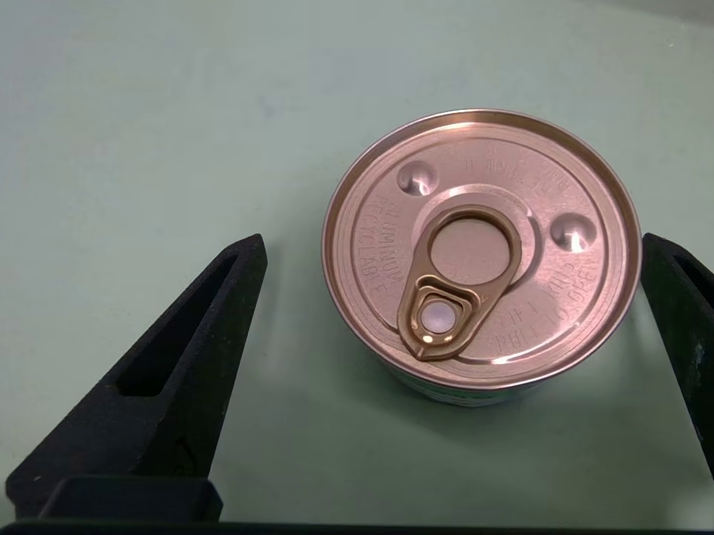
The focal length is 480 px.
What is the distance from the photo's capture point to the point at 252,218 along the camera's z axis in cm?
15.6

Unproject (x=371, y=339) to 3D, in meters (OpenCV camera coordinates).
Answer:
(0.003, 0.014, 0.094)

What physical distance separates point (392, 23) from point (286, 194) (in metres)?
0.081

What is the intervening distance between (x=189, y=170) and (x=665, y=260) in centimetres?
14.4

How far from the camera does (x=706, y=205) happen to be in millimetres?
131

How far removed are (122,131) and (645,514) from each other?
19.8cm

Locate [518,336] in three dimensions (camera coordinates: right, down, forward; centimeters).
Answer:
(3.1, 1.4, 9.1)

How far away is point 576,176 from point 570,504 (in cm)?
7.6

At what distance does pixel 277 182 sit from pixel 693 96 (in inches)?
5.48

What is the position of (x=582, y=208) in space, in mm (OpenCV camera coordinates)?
(48, -13, 99)

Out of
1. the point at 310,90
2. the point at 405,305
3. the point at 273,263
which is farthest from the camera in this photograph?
the point at 310,90

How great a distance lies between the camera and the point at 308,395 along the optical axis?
129 mm

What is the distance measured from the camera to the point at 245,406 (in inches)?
5.18

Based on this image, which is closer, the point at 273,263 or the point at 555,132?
the point at 555,132

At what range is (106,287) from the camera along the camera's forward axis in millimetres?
155

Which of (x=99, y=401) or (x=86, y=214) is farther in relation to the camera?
(x=86, y=214)

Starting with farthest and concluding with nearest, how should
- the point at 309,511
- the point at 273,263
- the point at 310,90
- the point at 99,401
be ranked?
the point at 310,90 → the point at 273,263 → the point at 309,511 → the point at 99,401

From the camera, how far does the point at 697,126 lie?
142mm

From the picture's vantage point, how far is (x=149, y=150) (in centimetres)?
17.5

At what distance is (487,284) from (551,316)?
0.046 ft

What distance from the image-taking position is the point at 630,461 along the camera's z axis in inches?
4.27

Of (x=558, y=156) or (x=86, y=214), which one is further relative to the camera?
(x=86, y=214)

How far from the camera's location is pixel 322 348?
0.134 m
